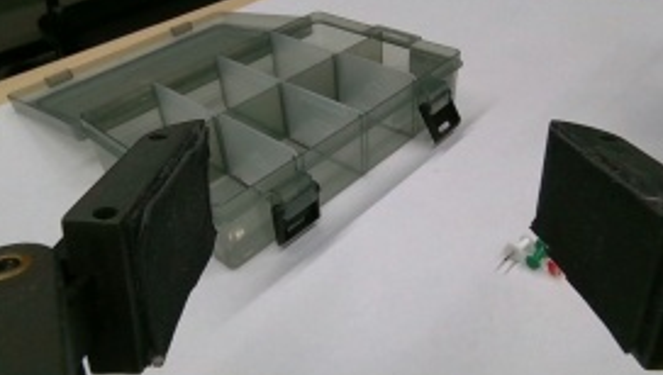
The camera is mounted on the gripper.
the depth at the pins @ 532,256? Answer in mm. 241 mm
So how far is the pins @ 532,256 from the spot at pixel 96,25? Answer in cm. 113.6 cm
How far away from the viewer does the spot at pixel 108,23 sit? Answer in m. 1.137 m
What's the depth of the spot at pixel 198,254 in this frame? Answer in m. 0.102 m
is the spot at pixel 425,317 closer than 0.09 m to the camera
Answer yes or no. no
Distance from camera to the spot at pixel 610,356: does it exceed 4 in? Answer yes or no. yes
